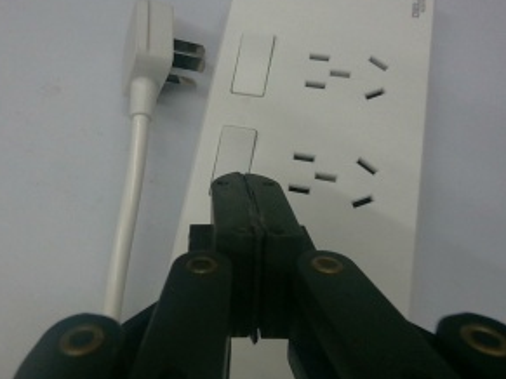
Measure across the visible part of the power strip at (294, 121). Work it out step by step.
Real size ≈ 8.3 cm
Edge pixels: (210, 103), (422, 149)
Size in pixels = √((422 - 210)² + (149 - 103)²) = 217 px
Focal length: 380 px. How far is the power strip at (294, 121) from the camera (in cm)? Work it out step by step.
Depth = focal length · real size / size in pixels = 380 · 8.3 / 217 = 14.5 cm
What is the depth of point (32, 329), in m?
0.165
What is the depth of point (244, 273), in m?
0.077
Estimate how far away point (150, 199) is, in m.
0.173
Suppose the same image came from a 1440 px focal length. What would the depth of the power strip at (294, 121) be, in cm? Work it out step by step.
Depth = focal length · real size / size in pixels = 1440 · 8.3 / 217 = 55.1 cm
